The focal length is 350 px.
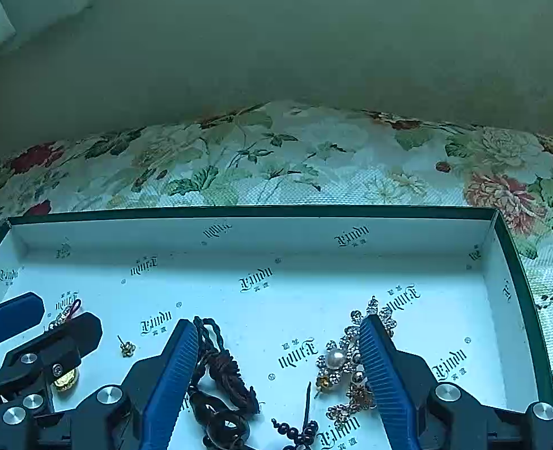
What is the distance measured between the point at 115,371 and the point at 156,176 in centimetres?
16.7

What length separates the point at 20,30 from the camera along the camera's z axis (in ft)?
0.778

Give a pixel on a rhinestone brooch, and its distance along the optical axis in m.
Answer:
[349,359], 0.138 m

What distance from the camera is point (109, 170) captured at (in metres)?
0.323

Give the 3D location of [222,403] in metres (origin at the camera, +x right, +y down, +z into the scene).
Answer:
(-0.023, 0.075, 0.132)

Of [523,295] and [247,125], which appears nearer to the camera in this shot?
[523,295]

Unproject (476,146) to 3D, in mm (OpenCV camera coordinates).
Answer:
(182, -73, 275)

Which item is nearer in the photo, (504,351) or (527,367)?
(527,367)

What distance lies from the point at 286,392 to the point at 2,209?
1.277 ft

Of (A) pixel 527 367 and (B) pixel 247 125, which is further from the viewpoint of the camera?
(B) pixel 247 125

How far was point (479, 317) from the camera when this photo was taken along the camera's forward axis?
0.149 m

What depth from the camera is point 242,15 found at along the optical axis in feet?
1.046

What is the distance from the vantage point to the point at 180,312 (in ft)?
0.580

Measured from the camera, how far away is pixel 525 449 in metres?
0.052

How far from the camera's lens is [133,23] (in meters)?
0.329

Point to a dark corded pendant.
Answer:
(224, 399)

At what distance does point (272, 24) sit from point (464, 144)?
0.226 m

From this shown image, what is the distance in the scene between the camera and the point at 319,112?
12.09 inches

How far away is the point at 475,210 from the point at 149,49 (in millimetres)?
374
